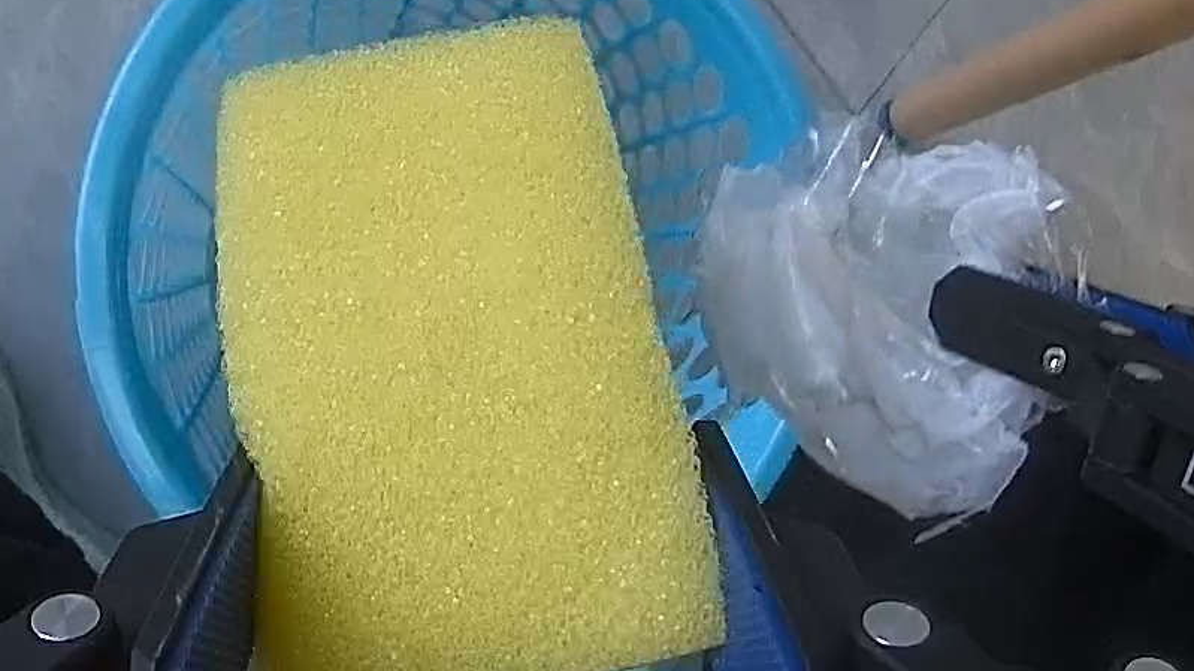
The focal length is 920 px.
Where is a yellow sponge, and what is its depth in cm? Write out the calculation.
Location: (462, 426)
Edges: (232, 400), (657, 332)
Apparent span = sqrt((657 - 232)^2 + (400 - 332)^2) = 430 px
True span: about 5.5 cm
Distance = focal length * true span / apparent span = 920 * 5.5 / 430 = 11.8 cm
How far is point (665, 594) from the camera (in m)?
0.10
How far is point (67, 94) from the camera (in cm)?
47.3
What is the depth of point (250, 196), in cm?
12.6
